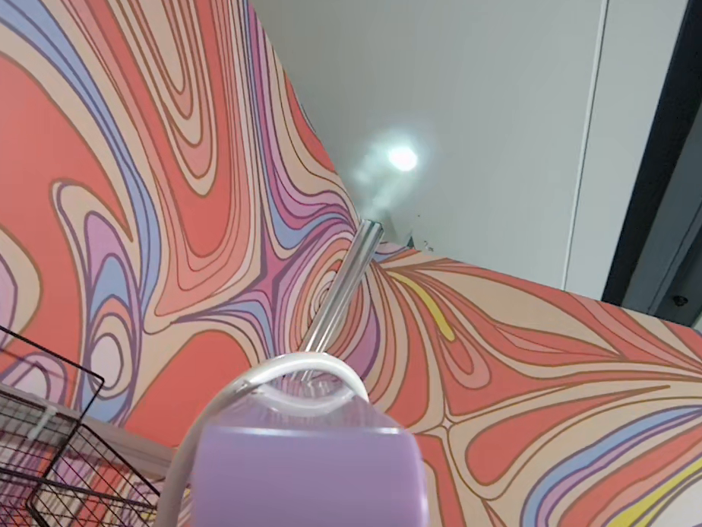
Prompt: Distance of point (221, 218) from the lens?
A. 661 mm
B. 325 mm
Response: A

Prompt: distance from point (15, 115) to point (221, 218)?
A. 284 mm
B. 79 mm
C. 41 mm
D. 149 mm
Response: A

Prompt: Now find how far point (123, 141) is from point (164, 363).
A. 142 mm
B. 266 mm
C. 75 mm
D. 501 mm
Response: B

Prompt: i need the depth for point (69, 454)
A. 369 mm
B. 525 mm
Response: B

